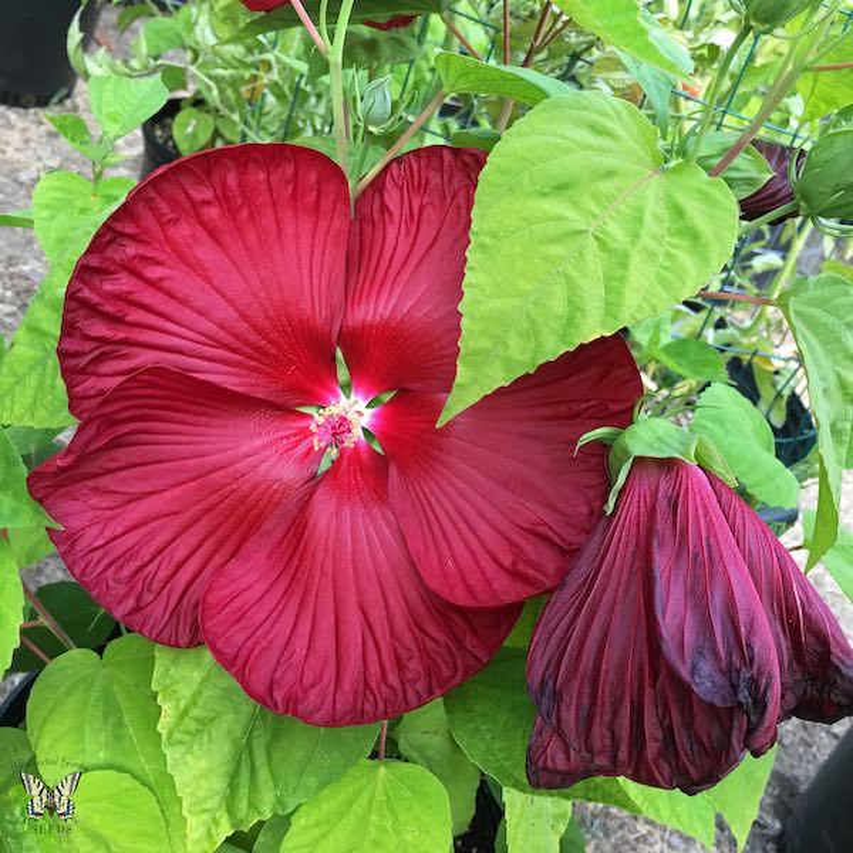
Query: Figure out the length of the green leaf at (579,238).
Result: 0.104 m
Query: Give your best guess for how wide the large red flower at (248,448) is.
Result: 0.193 m
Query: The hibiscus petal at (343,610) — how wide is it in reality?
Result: 0.089 m
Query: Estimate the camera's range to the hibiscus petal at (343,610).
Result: 0.528 m
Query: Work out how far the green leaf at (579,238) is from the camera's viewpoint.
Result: 0.468 m
